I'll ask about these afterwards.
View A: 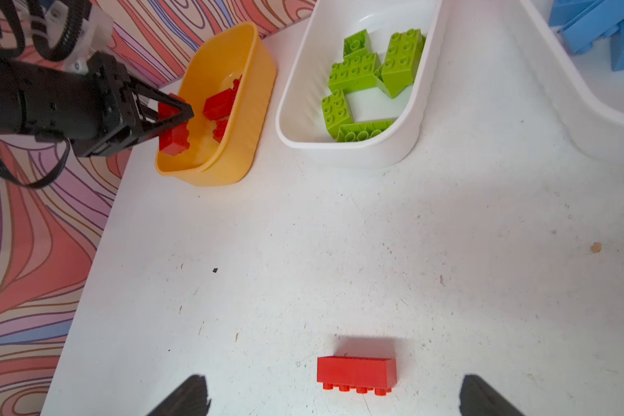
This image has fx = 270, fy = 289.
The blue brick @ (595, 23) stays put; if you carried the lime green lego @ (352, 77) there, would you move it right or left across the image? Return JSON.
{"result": "right"}

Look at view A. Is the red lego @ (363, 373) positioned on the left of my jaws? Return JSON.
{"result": false}

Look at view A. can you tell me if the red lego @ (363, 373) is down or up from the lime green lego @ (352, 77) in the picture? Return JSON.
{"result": "down"}

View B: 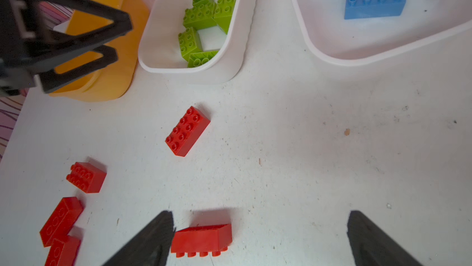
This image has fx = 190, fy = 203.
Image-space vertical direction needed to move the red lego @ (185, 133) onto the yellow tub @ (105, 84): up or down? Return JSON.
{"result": "up"}

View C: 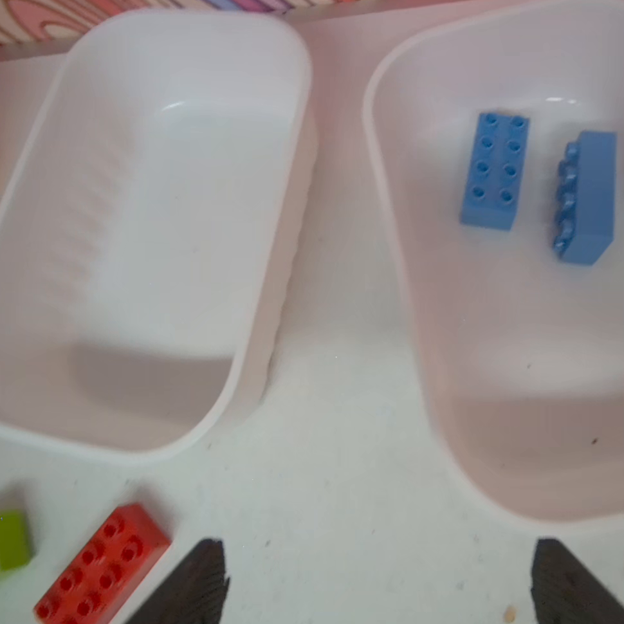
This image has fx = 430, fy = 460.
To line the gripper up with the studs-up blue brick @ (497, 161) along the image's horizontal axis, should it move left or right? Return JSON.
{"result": "right"}

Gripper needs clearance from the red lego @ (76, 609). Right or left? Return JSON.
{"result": "right"}

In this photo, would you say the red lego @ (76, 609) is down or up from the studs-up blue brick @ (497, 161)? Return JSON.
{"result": "down"}

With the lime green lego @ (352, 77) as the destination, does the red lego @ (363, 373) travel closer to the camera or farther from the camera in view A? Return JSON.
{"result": "farther"}

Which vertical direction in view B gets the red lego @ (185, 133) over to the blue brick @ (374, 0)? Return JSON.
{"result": "up"}

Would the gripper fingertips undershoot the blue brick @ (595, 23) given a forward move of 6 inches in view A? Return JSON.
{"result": true}

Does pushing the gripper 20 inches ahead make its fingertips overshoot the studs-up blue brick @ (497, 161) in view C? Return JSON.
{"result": true}

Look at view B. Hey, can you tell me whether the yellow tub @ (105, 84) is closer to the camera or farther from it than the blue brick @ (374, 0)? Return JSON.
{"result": "farther"}

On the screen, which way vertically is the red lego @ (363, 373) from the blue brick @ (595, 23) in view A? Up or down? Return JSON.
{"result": "down"}

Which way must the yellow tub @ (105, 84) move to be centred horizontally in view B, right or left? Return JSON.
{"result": "right"}

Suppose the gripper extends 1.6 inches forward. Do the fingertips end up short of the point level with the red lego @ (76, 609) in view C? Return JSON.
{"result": true}

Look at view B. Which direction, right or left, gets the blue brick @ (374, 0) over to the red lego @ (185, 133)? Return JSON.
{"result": "left"}

